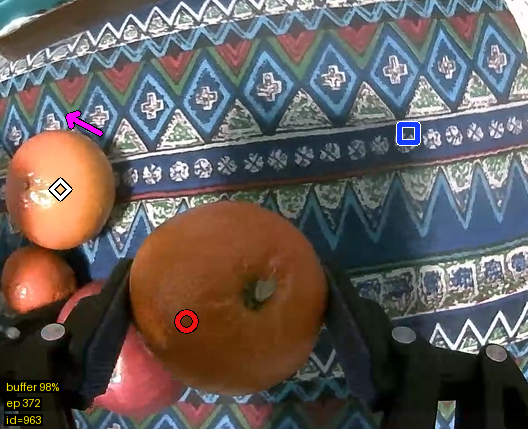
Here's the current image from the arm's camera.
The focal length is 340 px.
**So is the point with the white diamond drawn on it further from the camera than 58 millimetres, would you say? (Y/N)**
Y

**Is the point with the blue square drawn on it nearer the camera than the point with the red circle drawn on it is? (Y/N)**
N

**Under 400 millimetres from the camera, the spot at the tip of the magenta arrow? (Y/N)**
Y

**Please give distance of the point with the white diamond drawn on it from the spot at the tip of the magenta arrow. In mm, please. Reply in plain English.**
The real-world distance between the point with the white diamond drawn on it and the spot at the tip of the magenta arrow is approximately 74 millimetres.

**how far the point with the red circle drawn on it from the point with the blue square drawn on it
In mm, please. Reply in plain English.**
distance from the point with the red circle drawn on it to the point with the blue square drawn on it is roughly 150 millimetres

